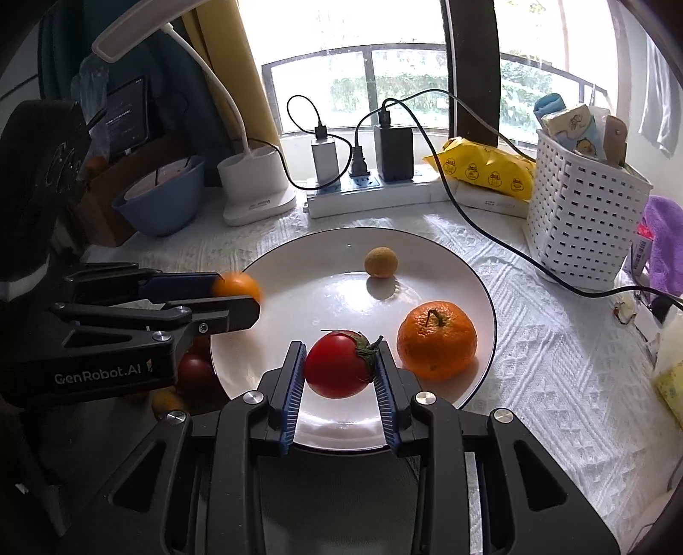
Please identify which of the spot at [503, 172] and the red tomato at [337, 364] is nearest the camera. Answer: red tomato at [337, 364]
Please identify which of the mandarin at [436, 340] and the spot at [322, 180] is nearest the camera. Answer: mandarin at [436, 340]
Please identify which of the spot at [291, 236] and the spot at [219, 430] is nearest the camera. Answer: spot at [219, 430]
